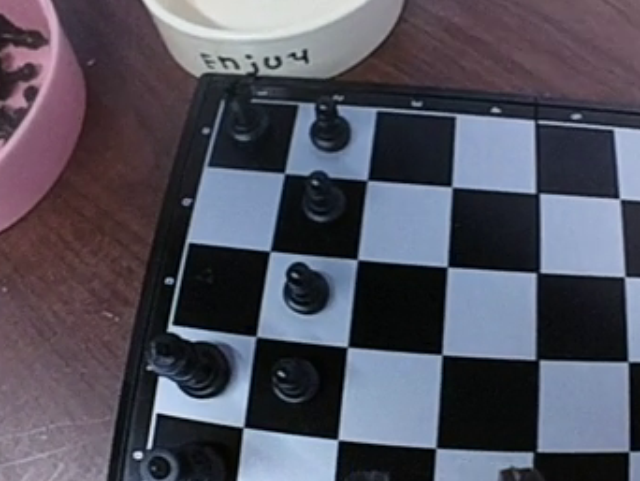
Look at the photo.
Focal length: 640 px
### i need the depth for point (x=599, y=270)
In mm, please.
211

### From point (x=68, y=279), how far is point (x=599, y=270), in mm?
209

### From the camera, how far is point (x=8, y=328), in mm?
248

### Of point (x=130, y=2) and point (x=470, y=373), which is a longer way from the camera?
point (x=130, y=2)

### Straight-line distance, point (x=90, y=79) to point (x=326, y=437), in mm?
201

